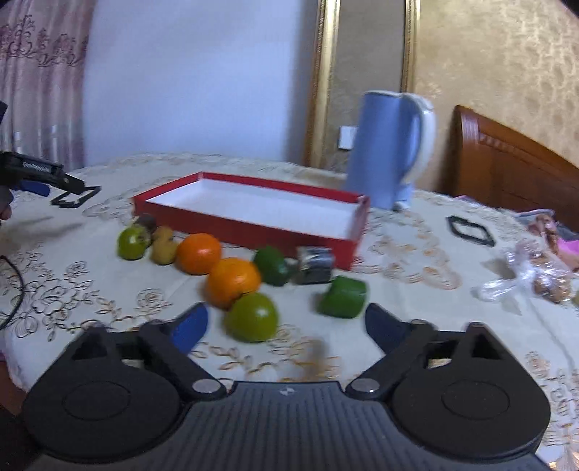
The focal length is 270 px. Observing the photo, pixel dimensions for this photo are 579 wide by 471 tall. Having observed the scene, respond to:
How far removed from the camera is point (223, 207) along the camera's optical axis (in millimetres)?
424

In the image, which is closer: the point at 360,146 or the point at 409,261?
the point at 409,261

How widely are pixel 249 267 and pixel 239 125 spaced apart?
1027 millimetres

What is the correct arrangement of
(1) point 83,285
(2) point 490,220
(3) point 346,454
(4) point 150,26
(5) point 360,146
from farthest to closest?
1. (4) point 150,26
2. (2) point 490,220
3. (5) point 360,146
4. (1) point 83,285
5. (3) point 346,454

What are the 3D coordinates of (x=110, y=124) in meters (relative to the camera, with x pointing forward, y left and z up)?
(1.099, 0.921, 0.611)

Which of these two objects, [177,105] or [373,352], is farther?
[177,105]

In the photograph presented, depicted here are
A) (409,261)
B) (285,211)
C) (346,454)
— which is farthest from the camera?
(285,211)

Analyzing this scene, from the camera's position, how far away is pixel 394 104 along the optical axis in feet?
1.412

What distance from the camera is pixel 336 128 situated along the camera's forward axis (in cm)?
98.0

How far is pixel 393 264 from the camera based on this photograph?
30.9 centimetres

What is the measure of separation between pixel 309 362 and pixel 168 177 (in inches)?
22.08

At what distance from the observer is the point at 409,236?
39.2 cm

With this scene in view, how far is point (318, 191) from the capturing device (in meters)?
0.453

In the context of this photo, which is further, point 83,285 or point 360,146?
point 360,146

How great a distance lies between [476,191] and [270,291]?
110.0 centimetres

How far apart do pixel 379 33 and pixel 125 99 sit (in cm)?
121.1

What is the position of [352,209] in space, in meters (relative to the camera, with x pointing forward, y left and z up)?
(0.442, -0.110, 0.053)

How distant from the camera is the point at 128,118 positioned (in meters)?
1.084

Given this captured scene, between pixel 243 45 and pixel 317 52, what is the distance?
340mm

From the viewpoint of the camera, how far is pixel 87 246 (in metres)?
0.279

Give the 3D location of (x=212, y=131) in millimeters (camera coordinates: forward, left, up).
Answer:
(1102, 327, 488)

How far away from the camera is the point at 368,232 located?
389 mm

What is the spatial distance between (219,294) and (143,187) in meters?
0.427
